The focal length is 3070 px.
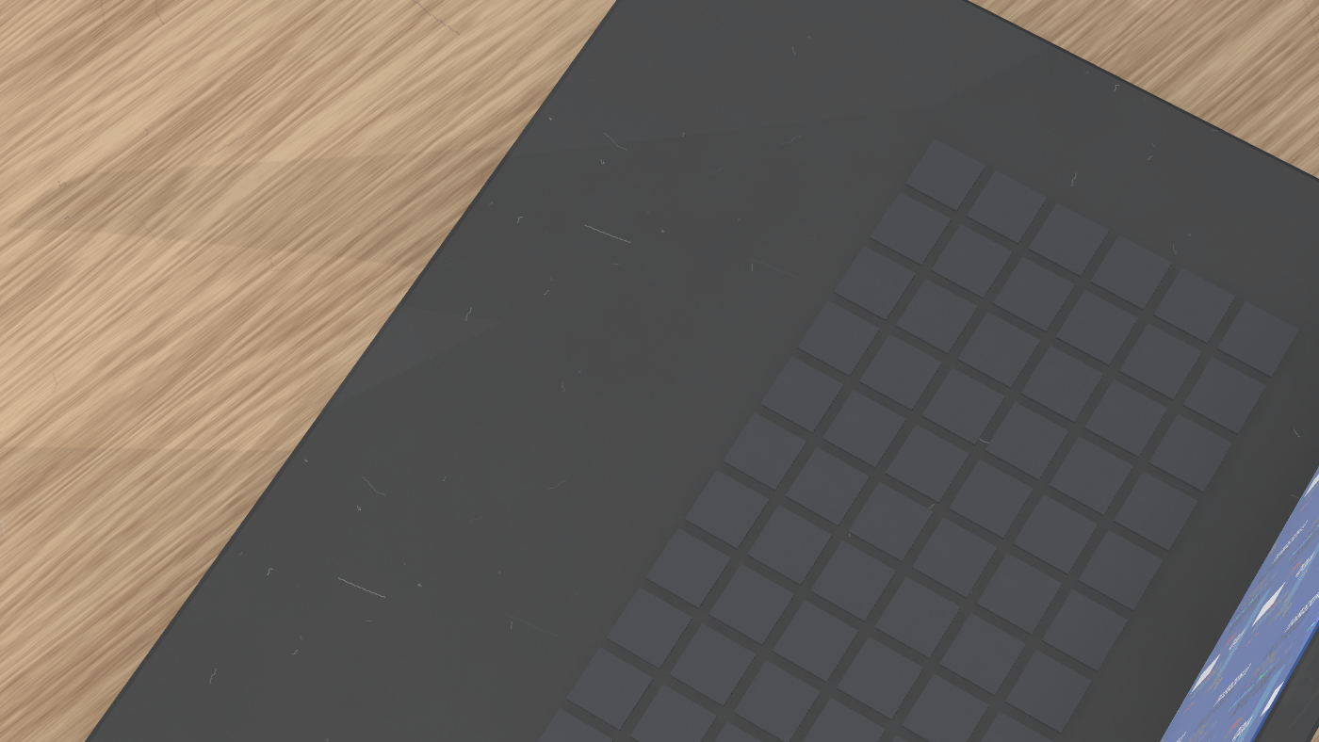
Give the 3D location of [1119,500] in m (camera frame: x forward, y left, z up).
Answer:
(0.797, -0.119, -0.034)

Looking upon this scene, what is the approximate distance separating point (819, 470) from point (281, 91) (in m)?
0.193

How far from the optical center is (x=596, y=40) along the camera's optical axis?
857mm

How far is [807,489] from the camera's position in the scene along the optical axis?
0.799m

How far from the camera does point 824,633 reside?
2.570ft

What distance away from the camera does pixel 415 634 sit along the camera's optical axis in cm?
78.8

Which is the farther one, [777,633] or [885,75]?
[885,75]

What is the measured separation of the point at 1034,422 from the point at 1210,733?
0.174m

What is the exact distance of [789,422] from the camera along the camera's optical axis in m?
0.808

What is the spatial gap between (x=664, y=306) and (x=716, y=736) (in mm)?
121

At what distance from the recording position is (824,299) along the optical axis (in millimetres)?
822

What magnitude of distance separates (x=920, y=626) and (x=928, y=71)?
0.162 metres

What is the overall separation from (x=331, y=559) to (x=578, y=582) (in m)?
0.064

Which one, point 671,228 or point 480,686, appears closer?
point 480,686

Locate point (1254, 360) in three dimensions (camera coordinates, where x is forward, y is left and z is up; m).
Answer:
(0.810, -0.157, 0.003)

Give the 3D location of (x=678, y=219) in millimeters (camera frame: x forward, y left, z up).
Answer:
(833, -5, 41)

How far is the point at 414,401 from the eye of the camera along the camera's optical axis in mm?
814

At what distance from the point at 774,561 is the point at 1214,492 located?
0.116 metres

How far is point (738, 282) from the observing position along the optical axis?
825mm

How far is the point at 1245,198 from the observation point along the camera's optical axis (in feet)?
2.726
